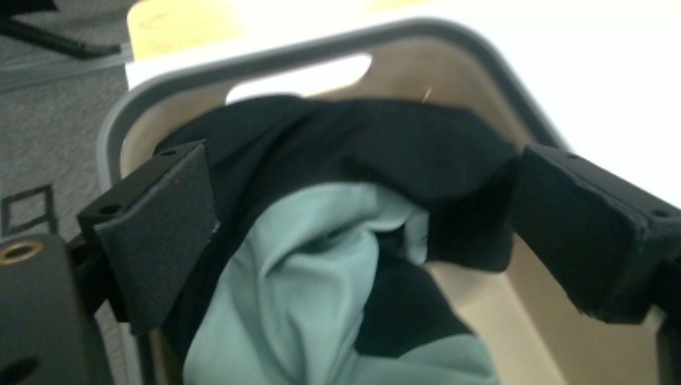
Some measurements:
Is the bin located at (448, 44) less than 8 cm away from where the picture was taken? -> No.
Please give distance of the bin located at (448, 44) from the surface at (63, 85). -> 134.7 cm.
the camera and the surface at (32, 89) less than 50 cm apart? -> No.
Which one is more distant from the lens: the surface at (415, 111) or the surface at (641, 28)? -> The surface at (641, 28).
